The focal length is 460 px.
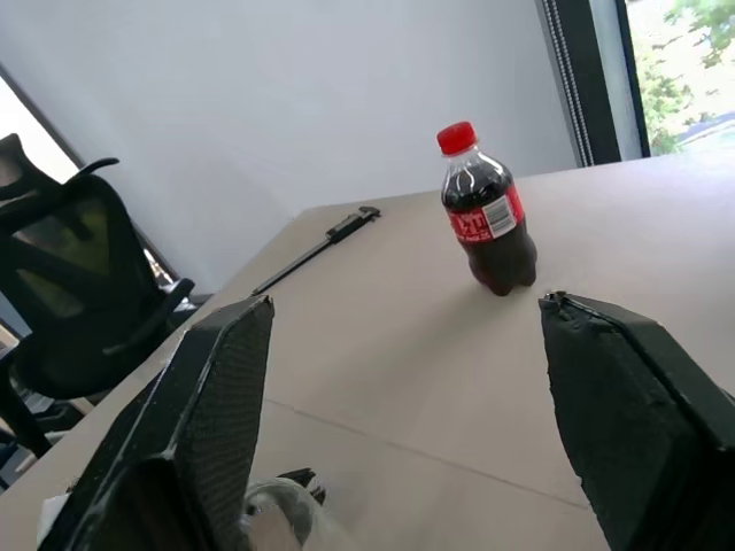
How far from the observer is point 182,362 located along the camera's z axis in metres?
0.068

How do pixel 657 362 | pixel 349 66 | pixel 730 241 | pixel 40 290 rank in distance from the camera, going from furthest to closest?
pixel 40 290 → pixel 349 66 → pixel 730 241 → pixel 657 362

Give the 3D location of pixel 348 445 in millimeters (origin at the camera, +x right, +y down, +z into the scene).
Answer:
(-10, 131, 345)

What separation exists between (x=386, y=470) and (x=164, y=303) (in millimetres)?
763

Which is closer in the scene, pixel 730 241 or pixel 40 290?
pixel 730 241

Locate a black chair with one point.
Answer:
[64, 287]

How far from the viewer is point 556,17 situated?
24.82 inches

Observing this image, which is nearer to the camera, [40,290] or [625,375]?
[625,375]

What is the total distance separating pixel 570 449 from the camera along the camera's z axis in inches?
3.40

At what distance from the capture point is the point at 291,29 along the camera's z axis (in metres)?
0.823

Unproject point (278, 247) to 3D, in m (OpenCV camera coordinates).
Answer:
(-0.143, -0.048, 0.781)

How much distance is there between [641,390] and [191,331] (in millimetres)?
70

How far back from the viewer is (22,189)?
99.1 centimetres

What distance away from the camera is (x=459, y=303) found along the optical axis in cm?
41.8

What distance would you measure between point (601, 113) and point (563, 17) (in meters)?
0.149

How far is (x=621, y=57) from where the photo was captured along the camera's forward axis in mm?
689

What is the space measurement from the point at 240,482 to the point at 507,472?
0.776 feet

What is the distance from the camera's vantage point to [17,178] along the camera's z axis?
3.203 feet
